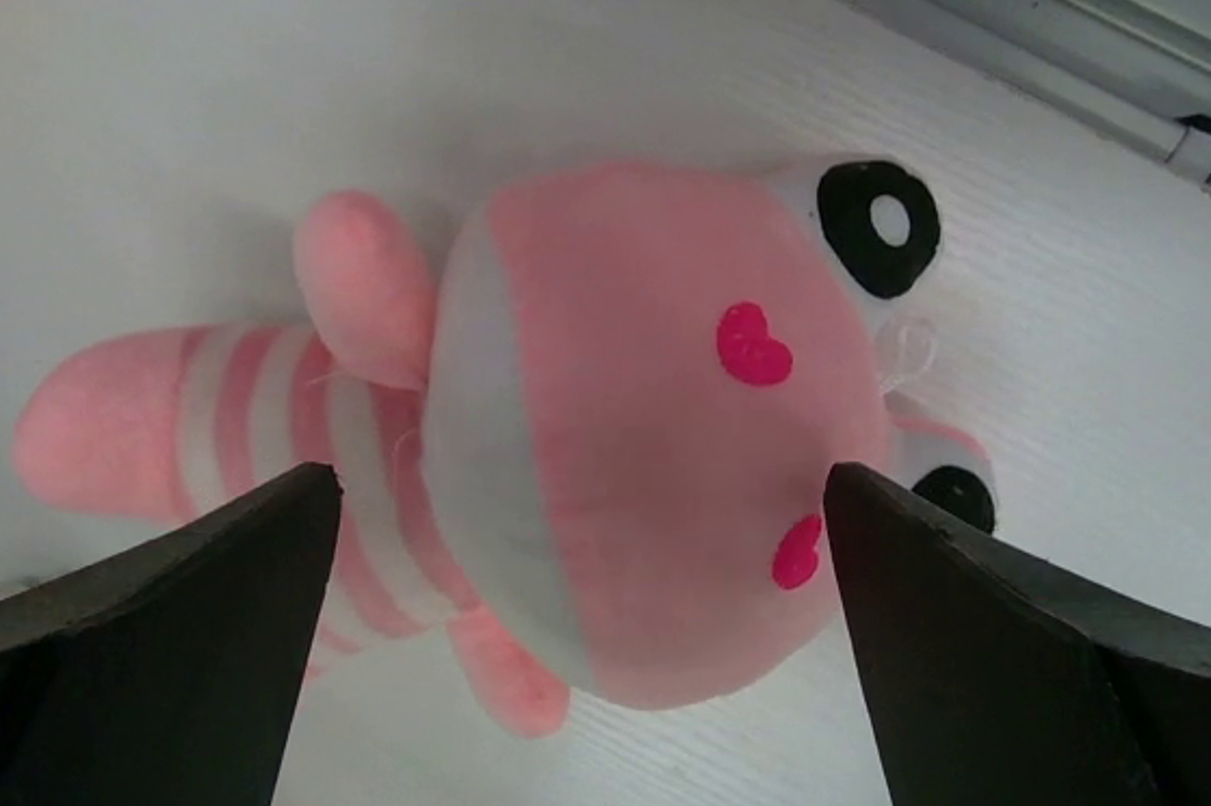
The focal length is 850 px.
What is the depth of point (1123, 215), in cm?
19.7
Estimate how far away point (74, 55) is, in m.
0.248
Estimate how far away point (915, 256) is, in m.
0.167
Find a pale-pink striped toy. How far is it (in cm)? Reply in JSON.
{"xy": [586, 432], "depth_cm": 14.5}
